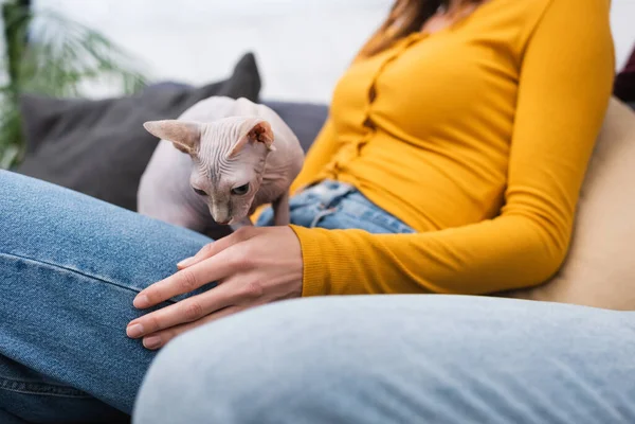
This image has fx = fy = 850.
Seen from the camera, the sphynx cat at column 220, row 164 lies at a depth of 82 centimetres.
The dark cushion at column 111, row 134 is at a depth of 141 centimetres.
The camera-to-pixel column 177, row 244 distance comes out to 96 centimetres.
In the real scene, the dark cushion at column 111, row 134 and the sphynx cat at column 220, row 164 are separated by 64 centimetres, point to point.
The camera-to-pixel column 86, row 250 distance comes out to 91 centimetres.
